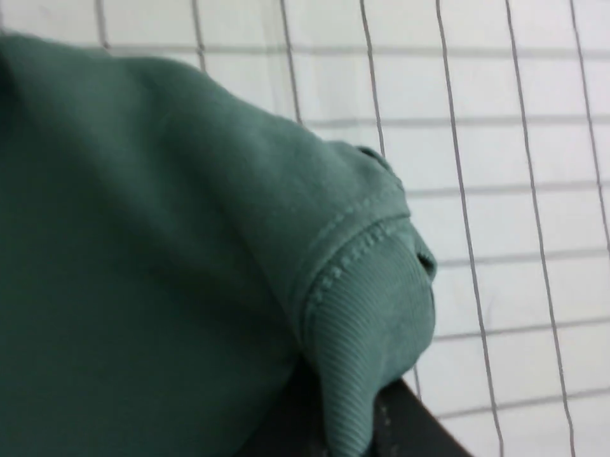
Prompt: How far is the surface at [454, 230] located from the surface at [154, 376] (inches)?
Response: 8.2 inches.

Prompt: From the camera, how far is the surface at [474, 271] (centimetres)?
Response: 32.6 centimetres.

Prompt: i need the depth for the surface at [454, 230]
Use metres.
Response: 0.326 metres.

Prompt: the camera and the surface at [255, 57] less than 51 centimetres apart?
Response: Yes.

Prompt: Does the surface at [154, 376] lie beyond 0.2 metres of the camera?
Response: No.

